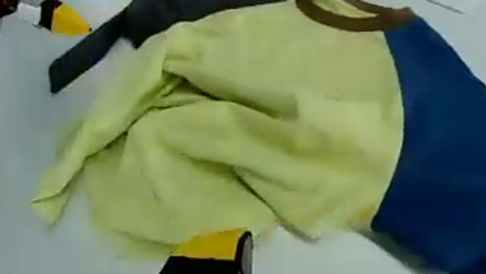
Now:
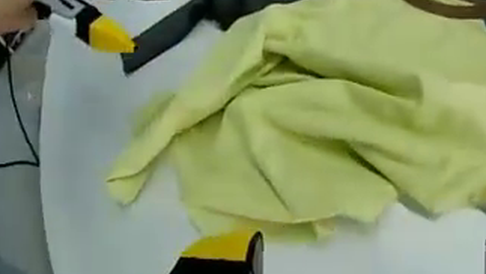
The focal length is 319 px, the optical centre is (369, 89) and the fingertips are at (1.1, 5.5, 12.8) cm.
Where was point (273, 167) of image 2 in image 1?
[165, 191]
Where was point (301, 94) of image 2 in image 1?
[193, 117]
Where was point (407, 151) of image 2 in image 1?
[283, 175]
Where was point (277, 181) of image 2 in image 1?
[168, 205]
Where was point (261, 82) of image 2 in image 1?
[161, 103]
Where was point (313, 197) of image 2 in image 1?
[199, 221]
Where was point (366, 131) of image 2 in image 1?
[247, 155]
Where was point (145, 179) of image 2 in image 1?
[65, 200]
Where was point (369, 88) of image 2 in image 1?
[252, 110]
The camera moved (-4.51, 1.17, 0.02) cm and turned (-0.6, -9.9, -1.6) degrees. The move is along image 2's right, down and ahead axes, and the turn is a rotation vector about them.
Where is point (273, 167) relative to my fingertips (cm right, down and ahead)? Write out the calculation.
In image 1: (165, 191)
Lens distortion: too large to triangulate
Depth ≈ 19.3 cm
Right of the camera ≈ -6.2 cm
Down from the camera ≈ 5.0 cm
Offset = (right, down, depth) − fingertips = (-6.2, 5.0, 19.3) − (1.1, 5.5, 12.8) = (-7.3, -0.5, 6.5) cm
Between the fingers? no
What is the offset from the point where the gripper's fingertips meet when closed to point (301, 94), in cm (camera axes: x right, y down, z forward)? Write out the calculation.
In image 1: (193, 117)
Lens distortion: too large to triangulate
Depth ≈ 22.9 cm
Right of the camera = (x − centre x) × depth / focal length = (301 − 369) × 22.9 / 319 = -4.9 cm
Down from the camera = (y − centre y) × depth / focal length = (94 − 89) × 22.9 / 319 = 0.4 cm
Offset = (right, down, depth) − fingertips = (-4.9, 0.4, 22.9) − (1.1, 5.5, 12.8) = (-6.0, -5.1, 10.1) cm
Between the fingers? no
